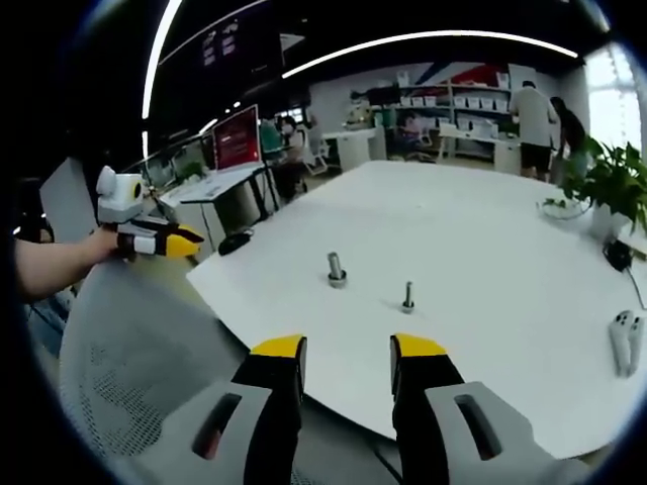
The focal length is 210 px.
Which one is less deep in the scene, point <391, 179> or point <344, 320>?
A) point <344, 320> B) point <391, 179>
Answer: A
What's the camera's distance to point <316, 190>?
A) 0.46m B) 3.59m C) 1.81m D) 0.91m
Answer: D
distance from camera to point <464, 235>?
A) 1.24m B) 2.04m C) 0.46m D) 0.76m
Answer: C
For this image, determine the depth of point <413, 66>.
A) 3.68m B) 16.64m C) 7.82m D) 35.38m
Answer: A
